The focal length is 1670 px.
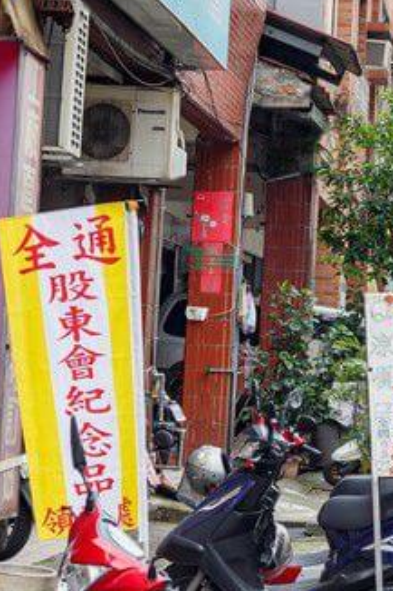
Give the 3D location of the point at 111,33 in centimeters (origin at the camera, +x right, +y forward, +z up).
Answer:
(-64, 1252, 196)

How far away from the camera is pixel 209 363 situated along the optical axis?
17.7m

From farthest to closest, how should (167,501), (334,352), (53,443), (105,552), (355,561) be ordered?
(334,352) > (167,501) > (355,561) > (53,443) > (105,552)

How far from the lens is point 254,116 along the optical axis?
20.9m

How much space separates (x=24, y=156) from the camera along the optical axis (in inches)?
385

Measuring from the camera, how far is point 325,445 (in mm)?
17369

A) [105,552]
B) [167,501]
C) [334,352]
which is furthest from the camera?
[334,352]

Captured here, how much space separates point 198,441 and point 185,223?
5.86m

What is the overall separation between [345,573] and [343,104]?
16.7 metres

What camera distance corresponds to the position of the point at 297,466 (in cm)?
1801

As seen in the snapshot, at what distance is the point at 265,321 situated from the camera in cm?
2248

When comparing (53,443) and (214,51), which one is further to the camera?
(214,51)

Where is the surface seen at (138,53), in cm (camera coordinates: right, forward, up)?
(-47, 1351, 196)

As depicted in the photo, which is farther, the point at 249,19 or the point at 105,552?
the point at 249,19

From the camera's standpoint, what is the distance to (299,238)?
2292 centimetres

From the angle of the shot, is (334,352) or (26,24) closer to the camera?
(26,24)

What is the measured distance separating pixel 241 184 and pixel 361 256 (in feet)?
11.7

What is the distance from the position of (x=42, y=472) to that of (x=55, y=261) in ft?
3.29

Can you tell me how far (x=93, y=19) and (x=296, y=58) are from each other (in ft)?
25.1

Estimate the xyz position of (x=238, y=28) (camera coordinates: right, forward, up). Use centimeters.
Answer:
(44, 1782, 287)

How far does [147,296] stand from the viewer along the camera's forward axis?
52.7 feet

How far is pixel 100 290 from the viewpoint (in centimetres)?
818

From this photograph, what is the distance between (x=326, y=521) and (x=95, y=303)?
244 cm
